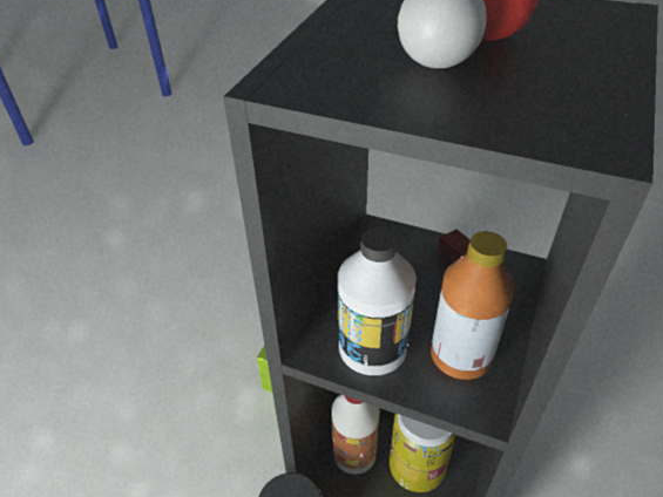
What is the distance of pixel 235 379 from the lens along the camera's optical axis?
36.11 inches

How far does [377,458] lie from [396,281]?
1.356ft

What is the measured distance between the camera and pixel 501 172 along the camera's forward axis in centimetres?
32.7

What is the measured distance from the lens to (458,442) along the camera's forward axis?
2.677ft

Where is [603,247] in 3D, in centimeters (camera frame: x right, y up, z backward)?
(15.9, 0.0, -33.3)

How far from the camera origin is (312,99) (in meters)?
0.37

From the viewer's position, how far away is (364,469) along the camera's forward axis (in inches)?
30.75

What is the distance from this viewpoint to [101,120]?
149.7cm

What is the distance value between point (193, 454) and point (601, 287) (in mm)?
660

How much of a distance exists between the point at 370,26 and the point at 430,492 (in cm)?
60.4

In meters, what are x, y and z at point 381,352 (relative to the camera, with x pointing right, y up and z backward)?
(0.047, -0.097, -0.532)

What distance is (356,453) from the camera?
741mm

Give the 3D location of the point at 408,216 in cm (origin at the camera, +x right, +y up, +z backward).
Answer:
(16.3, 6.8, -119.9)

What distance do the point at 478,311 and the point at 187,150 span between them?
1.06 m

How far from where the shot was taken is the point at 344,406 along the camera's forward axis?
0.70 metres

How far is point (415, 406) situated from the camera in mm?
533
